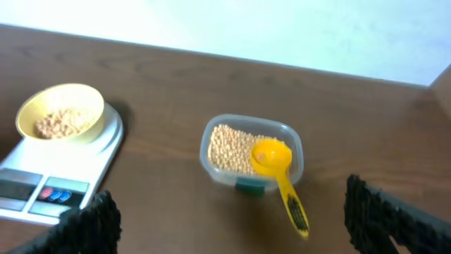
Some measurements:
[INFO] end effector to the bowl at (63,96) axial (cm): 29.7
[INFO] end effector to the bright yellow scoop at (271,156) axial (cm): 24.1
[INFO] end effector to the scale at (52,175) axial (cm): 21.1
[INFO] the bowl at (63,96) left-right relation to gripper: left
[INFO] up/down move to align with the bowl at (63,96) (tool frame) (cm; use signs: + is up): -4.3
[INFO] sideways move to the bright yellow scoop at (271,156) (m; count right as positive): +0.075
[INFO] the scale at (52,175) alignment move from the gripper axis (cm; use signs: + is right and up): [-26.3, -14.2]
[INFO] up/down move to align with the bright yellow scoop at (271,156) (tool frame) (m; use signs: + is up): -0.125
